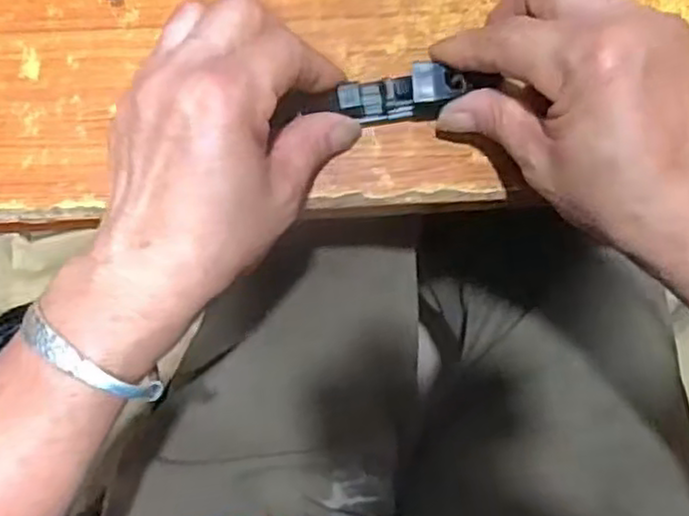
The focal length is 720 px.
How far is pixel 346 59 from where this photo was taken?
0.339 metres

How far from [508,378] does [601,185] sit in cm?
22.4

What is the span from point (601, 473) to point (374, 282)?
17.8 cm

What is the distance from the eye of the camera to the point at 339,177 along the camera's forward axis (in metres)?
0.333

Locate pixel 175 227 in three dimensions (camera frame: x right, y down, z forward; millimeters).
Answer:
(-62, -11, 265)

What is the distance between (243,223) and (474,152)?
121mm

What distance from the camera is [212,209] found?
266mm

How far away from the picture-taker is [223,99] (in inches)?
10.29

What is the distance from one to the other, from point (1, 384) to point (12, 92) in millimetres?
142

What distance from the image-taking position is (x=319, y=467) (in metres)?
0.410

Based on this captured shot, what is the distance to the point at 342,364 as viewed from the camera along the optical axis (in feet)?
1.427

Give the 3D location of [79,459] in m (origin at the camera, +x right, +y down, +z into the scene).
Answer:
(-0.101, 0.077, 0.272)

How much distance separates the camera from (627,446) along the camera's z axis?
1.452 ft

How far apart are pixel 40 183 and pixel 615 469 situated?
36.0 centimetres

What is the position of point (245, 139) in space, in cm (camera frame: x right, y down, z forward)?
(-3.7, -4.3, 26.7)

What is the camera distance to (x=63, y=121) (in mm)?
334

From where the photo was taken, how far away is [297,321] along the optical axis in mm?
419
